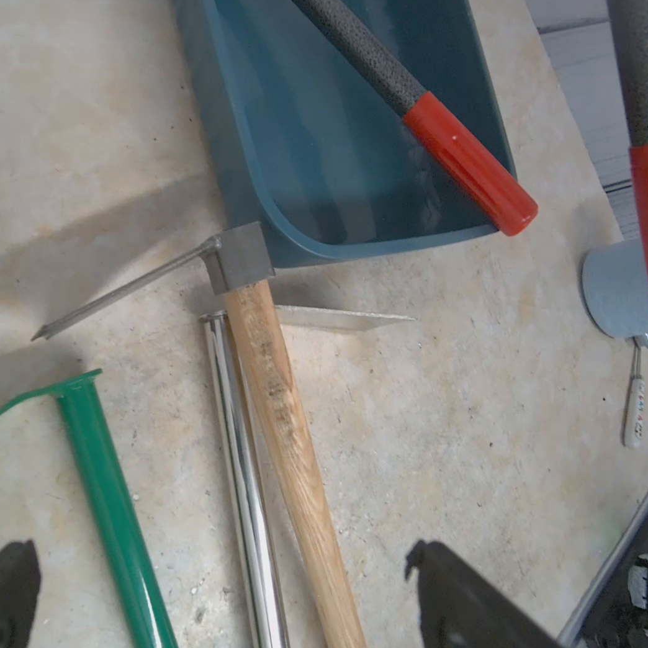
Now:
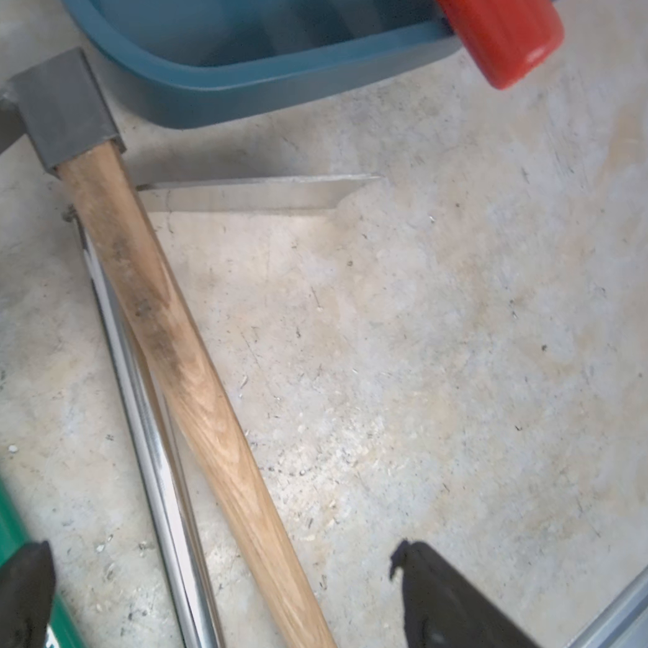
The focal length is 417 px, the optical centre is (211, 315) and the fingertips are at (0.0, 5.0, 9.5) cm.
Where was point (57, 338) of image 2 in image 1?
[176, 408]
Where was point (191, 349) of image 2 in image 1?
[301, 422]
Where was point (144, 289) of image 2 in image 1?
[278, 377]
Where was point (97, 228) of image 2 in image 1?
[253, 332]
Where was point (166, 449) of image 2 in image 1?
[260, 502]
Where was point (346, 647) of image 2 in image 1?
out of view
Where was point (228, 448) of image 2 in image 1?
[317, 499]
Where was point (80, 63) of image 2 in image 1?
[260, 230]
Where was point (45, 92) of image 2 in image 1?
[238, 245]
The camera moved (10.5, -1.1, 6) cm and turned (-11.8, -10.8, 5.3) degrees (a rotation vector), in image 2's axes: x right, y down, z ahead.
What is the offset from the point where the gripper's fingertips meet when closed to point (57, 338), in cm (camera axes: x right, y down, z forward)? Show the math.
In image 1: (176, 408)
Lens distortion: small
Without the rotation = (176, 408) rotated by (11.8, 10.8, -5.3) degrees = (260, 320)
Shift in x = 260 - 57 = 203 px
Pixels from centre = 260 - 211 = 49 px
Depth = (focal length * move right - pixels from centre * move ahead) / shift = (417 * 10.5 - 49 * 6) / 203 = (4378.5 - 294) / 203 = 4084.5 / 203 = 20.1 cm
Right of the camera = (x - centre x) * depth / focal length = (57 - 211) * 20.1 / 417 = -7.4 cm
Down from the camera = (y - centre y) * depth / focal length = (338 - 315) * 20.1 / 417 = 1.1 cm
From the fingertips = (right, down, depth) - fingertips = (-7.4, 1.1, 20.1) - (0.0, 5.0, 9.5) = (-7.4, -3.9, 10.6) cm
Is that point where the fingertips would close? no
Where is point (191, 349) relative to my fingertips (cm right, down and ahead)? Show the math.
In image 1: (301, 422)
Lens distortion: small
Without the rotation = (301, 422) rotated by (11.8, 10.8, -5.3) degrees = (390, 325)
Shift in x = 390 - 191 = 199 px
Pixels from centre = 390 - 211 = 179 px
Depth = (focal length * move right - pixels from centre * move ahead) / shift = (417 * 10.5 - 179 * 6) / 199 = (4378.5 - 1074) / 199 = 3304.5 / 199 = 16.6 cm
Right of the camera: about -0.8 cm
Down from the camera: about 1.2 cm
From the fingertips = (right, down, depth) - fingertips = (-0.8, 1.2, 16.6) - (0.0, 5.0, 9.5) = (-0.8, -3.8, 7.1) cm
Is that point where the fingertips would close? no
